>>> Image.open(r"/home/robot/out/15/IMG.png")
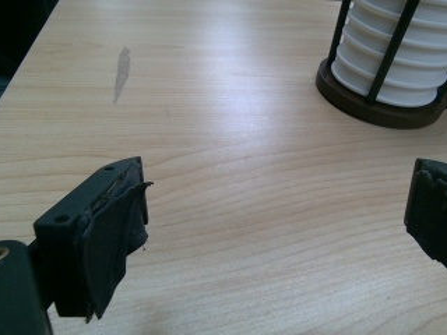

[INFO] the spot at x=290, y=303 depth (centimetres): 12.2
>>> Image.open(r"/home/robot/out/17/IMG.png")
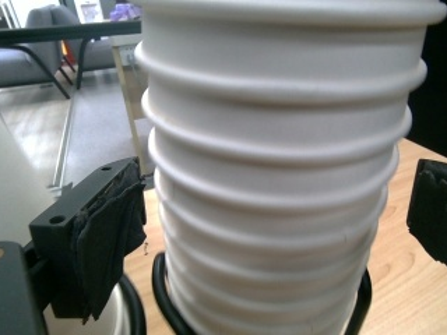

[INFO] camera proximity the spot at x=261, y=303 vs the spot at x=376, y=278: spot at x=261, y=303
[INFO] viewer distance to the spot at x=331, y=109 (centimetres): 6.6
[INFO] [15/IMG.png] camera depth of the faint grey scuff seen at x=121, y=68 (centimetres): 25.4
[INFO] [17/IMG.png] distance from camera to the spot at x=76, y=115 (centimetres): 256.8
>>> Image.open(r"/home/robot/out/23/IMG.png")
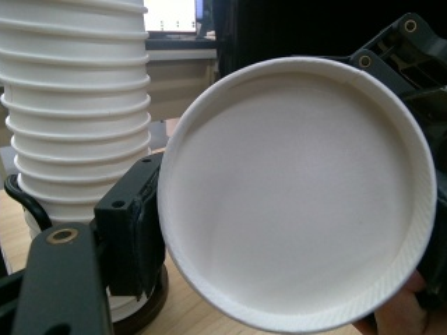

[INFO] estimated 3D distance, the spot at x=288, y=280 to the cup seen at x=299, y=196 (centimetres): 2.3
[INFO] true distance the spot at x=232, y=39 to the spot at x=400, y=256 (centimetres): 160.1
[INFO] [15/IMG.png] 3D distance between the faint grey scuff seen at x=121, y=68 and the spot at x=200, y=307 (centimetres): 20.5
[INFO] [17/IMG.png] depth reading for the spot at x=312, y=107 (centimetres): 6.4
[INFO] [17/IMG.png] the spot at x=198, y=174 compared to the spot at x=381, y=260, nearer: spot at x=198, y=174
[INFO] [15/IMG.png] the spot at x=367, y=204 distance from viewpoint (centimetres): 16.4
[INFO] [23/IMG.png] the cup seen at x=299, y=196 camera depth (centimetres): 8.3
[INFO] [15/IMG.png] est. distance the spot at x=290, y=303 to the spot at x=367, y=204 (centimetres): 7.7
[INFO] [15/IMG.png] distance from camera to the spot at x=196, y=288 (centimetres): 12.5
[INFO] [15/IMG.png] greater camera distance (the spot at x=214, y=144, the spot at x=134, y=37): spot at x=134, y=37
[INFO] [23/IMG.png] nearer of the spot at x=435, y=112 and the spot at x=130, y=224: spot at x=130, y=224
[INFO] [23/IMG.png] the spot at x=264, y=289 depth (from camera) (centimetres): 8.0
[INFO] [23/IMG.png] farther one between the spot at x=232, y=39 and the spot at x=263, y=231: spot at x=232, y=39
